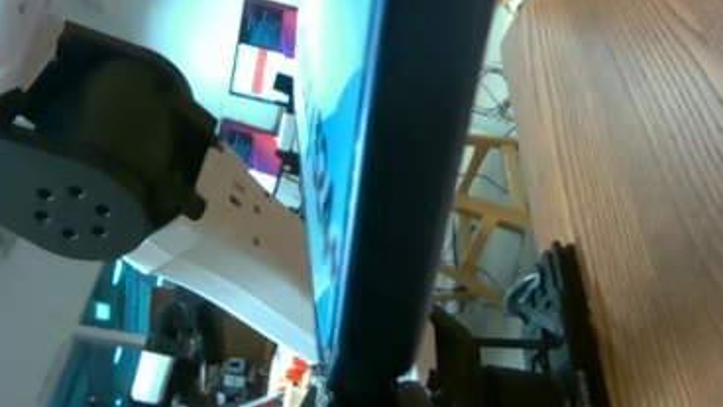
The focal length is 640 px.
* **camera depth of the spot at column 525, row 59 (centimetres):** 76
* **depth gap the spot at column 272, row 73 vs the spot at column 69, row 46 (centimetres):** 245
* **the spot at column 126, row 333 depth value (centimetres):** 387
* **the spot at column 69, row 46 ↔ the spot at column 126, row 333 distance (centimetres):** 388
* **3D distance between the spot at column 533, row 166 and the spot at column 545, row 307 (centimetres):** 19
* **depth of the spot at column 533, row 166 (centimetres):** 68
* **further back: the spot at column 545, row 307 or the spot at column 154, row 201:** spot at column 545, row 307
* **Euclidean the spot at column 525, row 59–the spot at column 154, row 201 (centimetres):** 59
